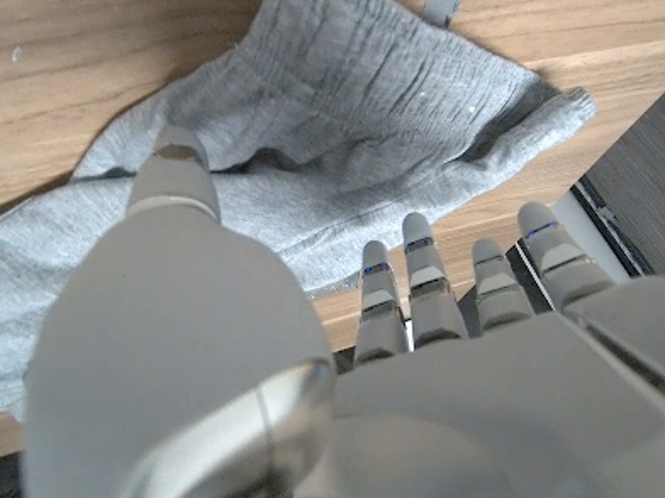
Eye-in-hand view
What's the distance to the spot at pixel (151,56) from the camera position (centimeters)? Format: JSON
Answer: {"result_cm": 14.3}
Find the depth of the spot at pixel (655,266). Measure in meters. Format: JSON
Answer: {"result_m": 1.392}
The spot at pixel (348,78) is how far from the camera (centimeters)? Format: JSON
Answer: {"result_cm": 15.5}
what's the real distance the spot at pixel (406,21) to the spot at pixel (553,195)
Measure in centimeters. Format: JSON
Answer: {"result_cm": 29.8}
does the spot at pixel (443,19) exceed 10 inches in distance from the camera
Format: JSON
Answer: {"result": false}
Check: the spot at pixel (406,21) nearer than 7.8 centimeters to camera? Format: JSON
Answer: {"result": false}
